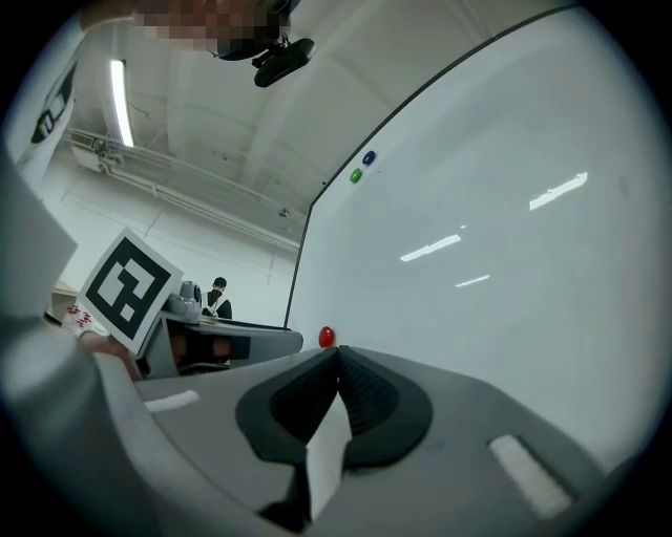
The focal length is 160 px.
Question: farther from camera: the surface at <205, 223> or the surface at <234, 331>?
Answer: The surface at <205, 223>.

Question: farther from camera: the surface at <431, 357> or the surface at <350, 135>?
Answer: The surface at <350, 135>.

Question: farther from camera: the surface at <360, 361> or the surface at <250, 274>?
Answer: The surface at <250, 274>.

Question: Compute the depth of the surface at <252, 133> in camera coordinates. Measure in feet. Round it.
Answer: 6 feet.

